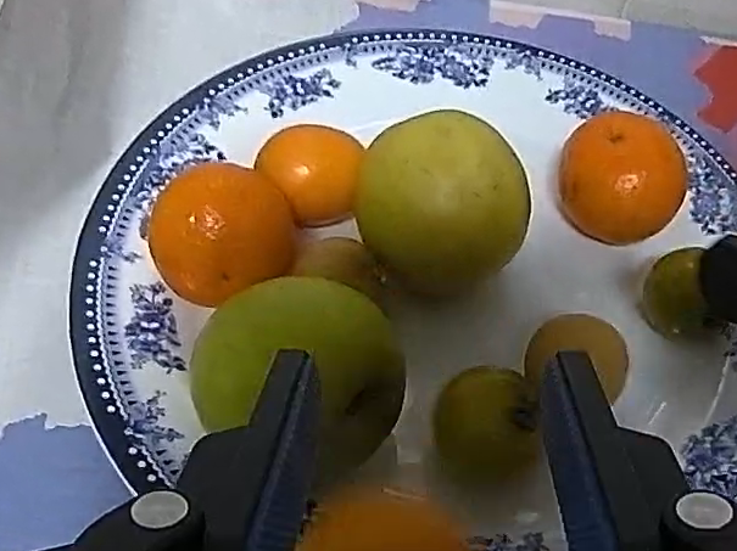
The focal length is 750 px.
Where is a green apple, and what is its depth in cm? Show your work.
Location: (442, 192)
Edges: (394, 125), (490, 276)
Apparent size = sqrt((490 - 394)^2 + (276 - 125)^2) = 179 px
Actual size ≈ 4.9 cm
Depth = focal length * actual size / apparent size = 750 * 4.9 / 179 = 20.5 cm
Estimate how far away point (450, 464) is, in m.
0.18
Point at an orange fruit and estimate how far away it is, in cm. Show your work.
Location: (219, 219)
Edges: (154, 259), (284, 198)
Apparent size = sqrt((284 - 154)^2 + (259 - 198)^2) = 144 px
Actual size ≈ 3.9 cm
Depth = focal length * actual size / apparent size = 750 * 3.9 / 144 = 20.3 cm
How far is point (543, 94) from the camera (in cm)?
27.8
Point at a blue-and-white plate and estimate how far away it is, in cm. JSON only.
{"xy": [720, 400], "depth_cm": 19.3}
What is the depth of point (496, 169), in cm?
20.2
